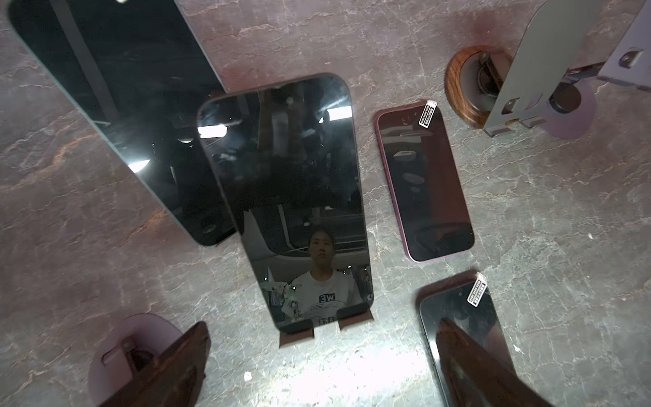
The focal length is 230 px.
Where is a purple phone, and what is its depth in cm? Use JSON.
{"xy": [430, 207], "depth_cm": 22.9}
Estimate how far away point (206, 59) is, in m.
0.132
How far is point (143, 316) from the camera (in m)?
0.208
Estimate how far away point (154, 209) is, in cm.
22.3
